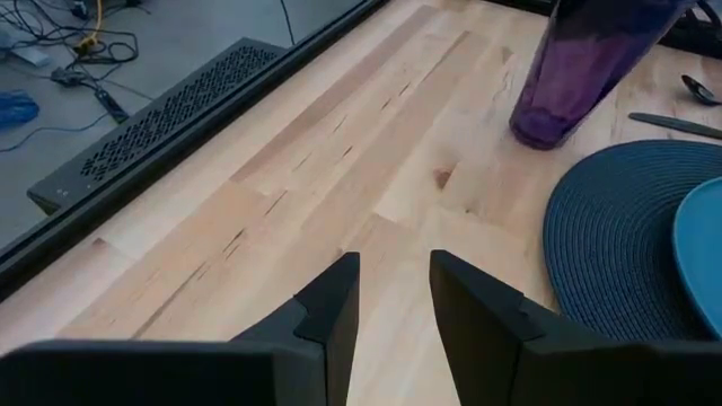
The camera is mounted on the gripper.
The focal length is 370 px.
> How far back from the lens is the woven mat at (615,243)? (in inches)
Its depth is about 12 inches.
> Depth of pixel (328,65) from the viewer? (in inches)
Close to 18 inches.
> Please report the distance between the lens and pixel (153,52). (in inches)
It's 81 inches away.
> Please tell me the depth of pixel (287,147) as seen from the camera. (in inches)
Pixel (287,147) sits about 15 inches away.
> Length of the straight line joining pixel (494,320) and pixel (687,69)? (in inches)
25 inches
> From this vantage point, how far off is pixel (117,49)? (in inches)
Depth: 81 inches.
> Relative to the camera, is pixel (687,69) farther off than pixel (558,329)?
Yes.
